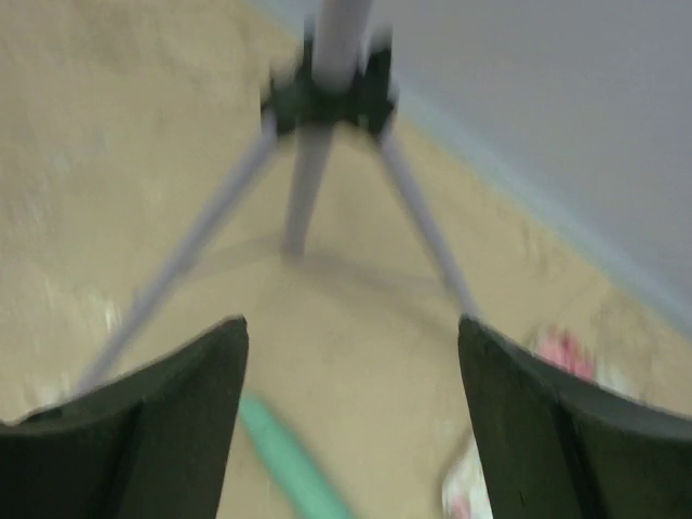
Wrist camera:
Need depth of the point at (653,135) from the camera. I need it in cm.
41 centimetres
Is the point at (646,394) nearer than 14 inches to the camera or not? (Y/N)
N
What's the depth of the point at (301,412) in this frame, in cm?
40 centimetres
